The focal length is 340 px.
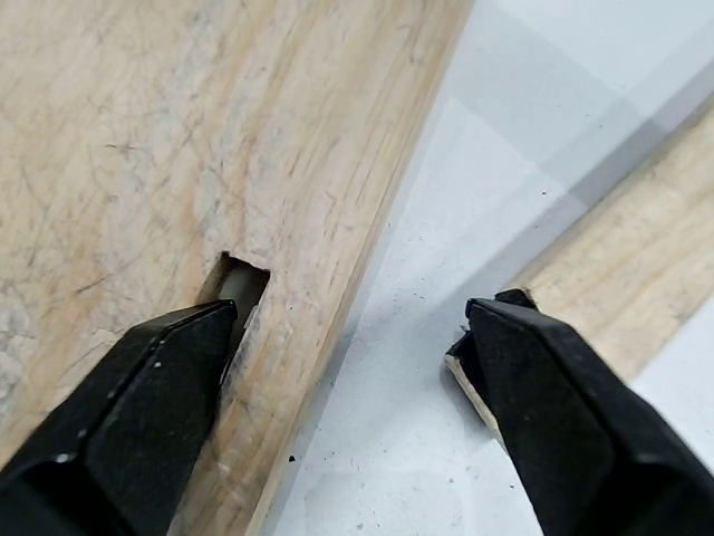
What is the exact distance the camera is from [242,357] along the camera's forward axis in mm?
91

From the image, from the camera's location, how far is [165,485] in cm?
6.7

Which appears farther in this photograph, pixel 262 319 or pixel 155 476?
pixel 262 319

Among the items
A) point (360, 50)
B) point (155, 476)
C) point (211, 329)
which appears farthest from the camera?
point (360, 50)

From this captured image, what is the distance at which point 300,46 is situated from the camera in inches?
4.35

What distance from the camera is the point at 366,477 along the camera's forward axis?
0.341 ft

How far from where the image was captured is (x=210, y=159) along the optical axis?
0.101 metres

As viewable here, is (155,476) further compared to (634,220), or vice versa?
(634,220)

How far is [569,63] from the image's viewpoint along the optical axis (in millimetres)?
125

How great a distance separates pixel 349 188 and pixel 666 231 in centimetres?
9.0

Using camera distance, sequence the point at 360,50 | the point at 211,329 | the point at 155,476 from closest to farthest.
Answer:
the point at 155,476 → the point at 211,329 → the point at 360,50

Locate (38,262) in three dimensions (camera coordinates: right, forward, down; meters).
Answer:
(-0.090, 0.096, -0.007)

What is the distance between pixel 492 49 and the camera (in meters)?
0.125

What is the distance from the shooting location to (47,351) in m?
0.090

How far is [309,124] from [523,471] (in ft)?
0.359

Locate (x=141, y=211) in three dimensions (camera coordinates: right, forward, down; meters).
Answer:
(-0.062, 0.098, -0.022)

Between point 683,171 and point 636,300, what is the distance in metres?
0.042

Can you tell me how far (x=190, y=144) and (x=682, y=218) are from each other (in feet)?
0.471

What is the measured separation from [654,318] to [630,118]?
0.079 metres

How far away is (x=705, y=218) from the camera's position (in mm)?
95

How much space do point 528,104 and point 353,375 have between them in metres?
0.115

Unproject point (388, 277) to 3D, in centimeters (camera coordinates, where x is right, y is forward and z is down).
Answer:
(1.1, 11.3, -0.4)
